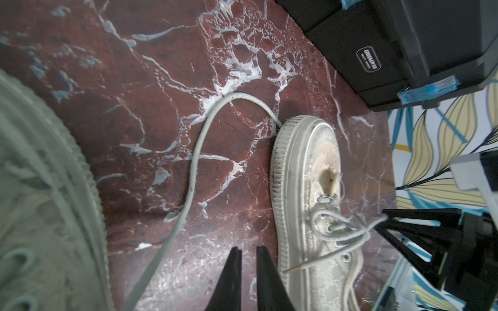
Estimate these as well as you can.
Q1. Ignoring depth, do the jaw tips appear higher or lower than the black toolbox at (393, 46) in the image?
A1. lower

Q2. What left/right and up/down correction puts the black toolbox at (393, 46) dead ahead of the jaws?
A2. right 8.2in / up 4.2in

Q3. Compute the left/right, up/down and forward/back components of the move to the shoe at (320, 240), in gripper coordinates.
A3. right 2.8in / down 2.4in / forward 2.2in

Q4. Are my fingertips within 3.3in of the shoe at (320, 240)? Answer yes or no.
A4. no

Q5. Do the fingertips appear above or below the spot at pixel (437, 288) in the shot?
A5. above

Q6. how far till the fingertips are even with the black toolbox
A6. about 9.0in

